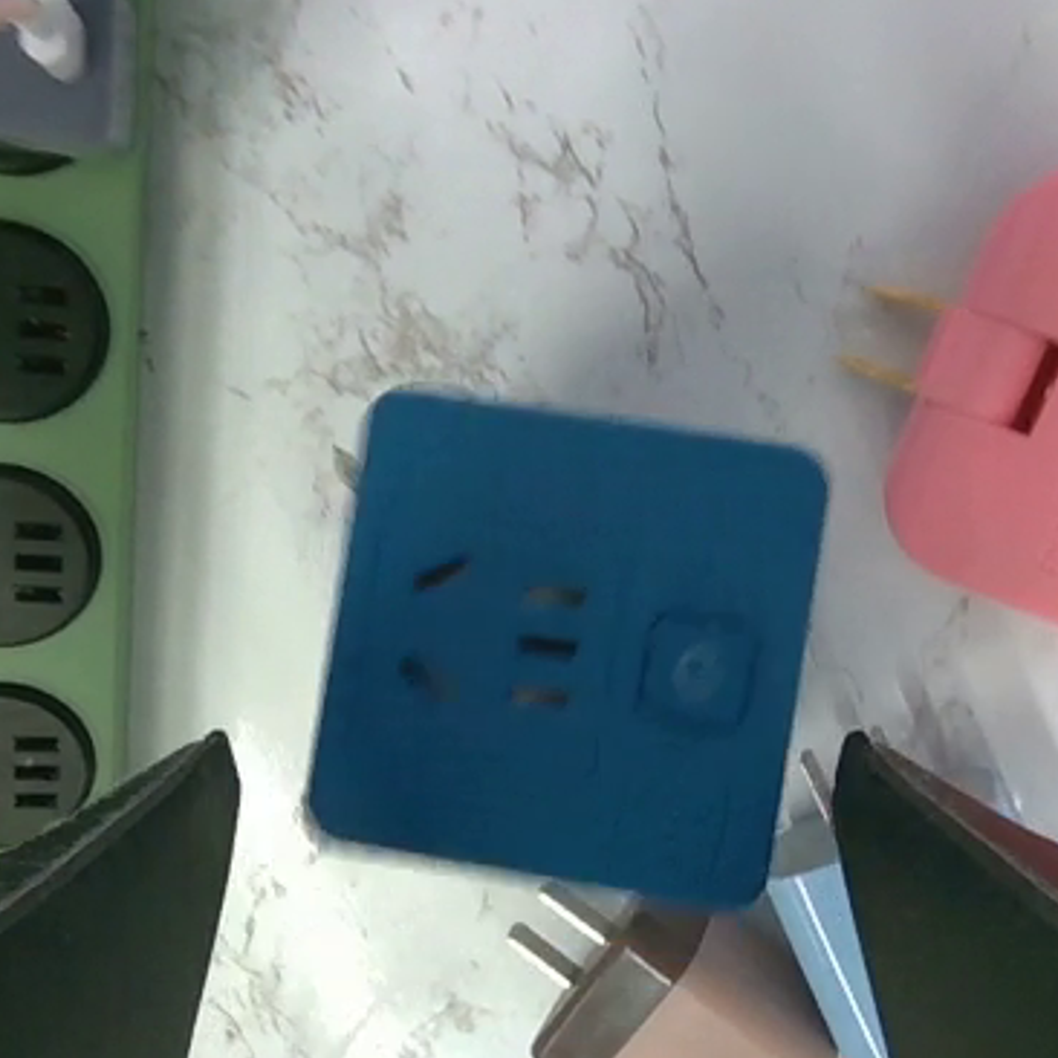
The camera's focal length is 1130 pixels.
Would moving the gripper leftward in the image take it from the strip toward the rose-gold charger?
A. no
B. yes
A
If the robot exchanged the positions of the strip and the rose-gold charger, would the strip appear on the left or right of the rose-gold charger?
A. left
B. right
B
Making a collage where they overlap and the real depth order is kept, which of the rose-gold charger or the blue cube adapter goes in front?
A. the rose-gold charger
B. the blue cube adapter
B
